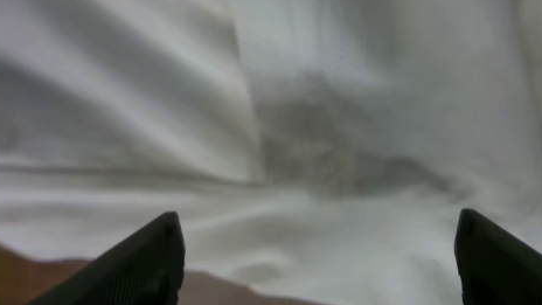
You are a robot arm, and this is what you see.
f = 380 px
[request] Which way and how far, horizontally and vertically, to line the fingers up with the cloth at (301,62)?
[reply] Left by 0.2 inches, up by 1.3 inches
[request] how far forward must the claw go to be level with the cloth
[reply] 1.2 inches
